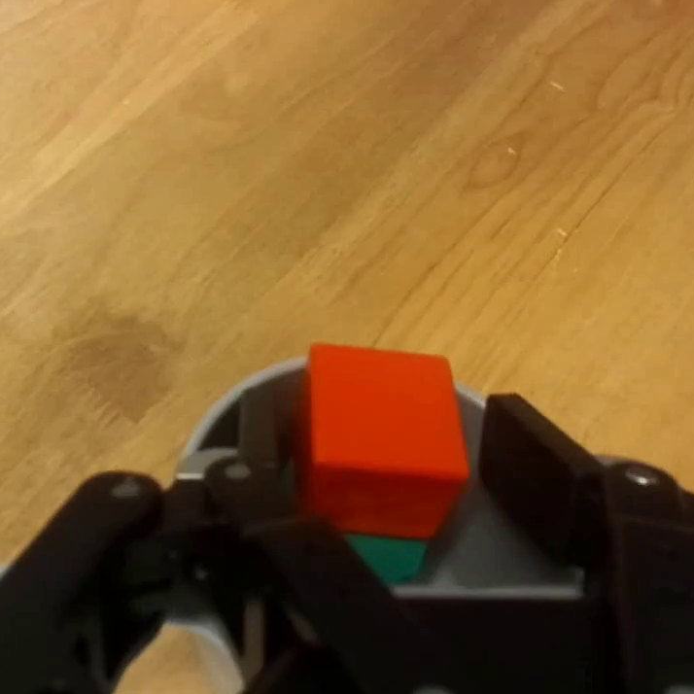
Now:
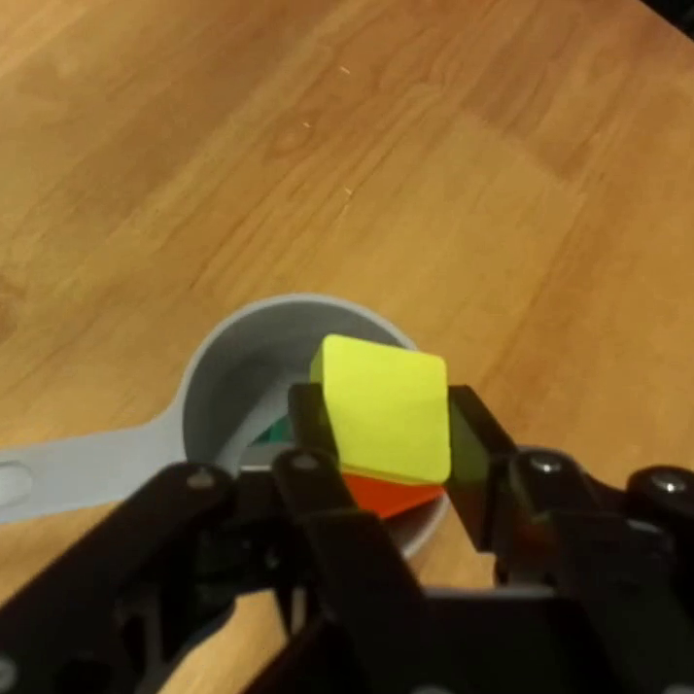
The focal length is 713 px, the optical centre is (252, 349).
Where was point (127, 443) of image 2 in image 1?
hidden
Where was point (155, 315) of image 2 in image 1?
hidden
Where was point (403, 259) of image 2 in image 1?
[631, 318]
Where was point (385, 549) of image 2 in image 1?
on the gripper
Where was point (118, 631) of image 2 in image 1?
on the gripper
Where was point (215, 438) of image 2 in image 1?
hidden
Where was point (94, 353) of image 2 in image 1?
hidden
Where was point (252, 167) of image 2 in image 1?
[446, 201]
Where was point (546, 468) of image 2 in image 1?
on the gripper
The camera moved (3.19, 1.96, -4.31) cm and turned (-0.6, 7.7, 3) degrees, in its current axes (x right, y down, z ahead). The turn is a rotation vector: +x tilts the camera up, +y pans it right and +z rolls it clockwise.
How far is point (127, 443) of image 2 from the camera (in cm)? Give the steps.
Same point in image 1: hidden, so can't triangulate
Depth by eye ≈ 19.4 cm
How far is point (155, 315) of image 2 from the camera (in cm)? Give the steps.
Same point in image 1: hidden, so can't triangulate
Depth by eye ≈ 27.2 cm
